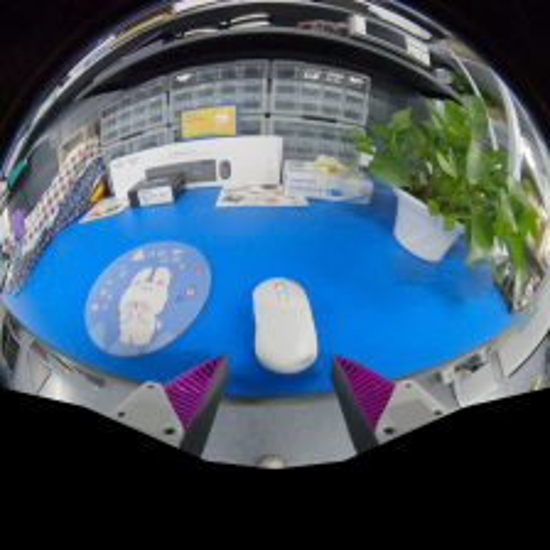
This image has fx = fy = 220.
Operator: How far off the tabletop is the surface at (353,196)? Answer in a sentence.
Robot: It's 1.8 centimetres up.
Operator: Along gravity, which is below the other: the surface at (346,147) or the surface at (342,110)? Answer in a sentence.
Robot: The surface at (346,147) is lower.
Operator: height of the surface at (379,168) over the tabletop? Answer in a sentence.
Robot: It's 13.7 centimetres up.
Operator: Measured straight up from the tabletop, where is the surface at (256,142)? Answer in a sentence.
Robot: Its height is 12.2 centimetres.
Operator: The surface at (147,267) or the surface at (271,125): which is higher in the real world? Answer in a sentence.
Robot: It's the surface at (271,125).
